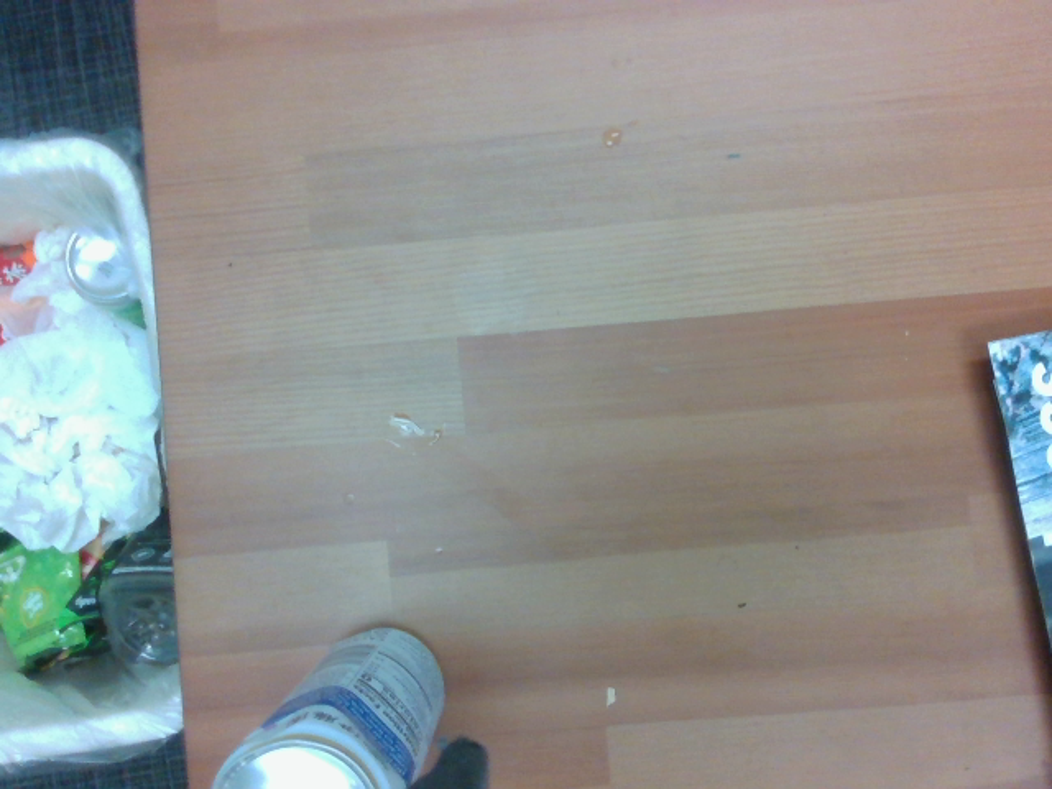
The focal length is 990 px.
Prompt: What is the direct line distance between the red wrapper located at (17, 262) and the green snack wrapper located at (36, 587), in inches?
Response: About 8.0 inches.

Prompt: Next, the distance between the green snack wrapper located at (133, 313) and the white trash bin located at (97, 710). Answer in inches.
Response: They're about 8.7 inches apart.

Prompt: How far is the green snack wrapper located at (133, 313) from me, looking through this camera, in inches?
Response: Around 23.0 inches.

